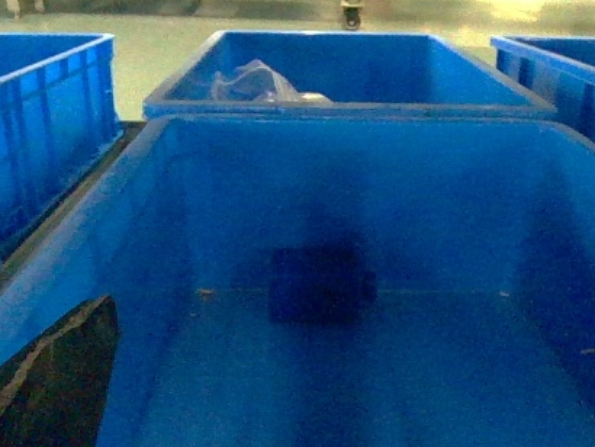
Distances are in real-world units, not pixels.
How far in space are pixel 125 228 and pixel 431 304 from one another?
0.28 m

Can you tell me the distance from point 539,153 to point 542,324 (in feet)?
0.45

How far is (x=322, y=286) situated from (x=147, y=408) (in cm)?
15.5

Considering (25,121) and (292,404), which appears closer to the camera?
(292,404)

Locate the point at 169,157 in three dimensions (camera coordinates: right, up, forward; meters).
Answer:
(-0.097, 0.050, 0.441)

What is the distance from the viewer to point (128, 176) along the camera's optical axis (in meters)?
0.34

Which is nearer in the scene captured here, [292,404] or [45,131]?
[292,404]

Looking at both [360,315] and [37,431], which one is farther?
[360,315]

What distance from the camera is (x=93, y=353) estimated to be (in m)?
0.09

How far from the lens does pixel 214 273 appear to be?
51.0 centimetres

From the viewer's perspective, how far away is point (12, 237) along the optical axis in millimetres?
601

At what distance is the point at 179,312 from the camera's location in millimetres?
472

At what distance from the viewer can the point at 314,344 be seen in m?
0.46

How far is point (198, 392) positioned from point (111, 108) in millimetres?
621

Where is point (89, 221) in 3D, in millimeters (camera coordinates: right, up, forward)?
(-101, 1, 287)

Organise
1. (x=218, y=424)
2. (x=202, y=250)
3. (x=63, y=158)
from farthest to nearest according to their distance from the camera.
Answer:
1. (x=63, y=158)
2. (x=202, y=250)
3. (x=218, y=424)

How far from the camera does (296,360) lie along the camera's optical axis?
44.1 cm

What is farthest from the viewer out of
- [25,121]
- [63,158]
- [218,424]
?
[63,158]

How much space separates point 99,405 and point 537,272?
0.44 metres

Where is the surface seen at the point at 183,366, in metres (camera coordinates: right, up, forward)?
(-0.083, -0.104, 0.434)

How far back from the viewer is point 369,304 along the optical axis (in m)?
0.50

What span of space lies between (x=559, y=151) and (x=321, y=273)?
8.00 inches

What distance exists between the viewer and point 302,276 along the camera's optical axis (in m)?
0.46
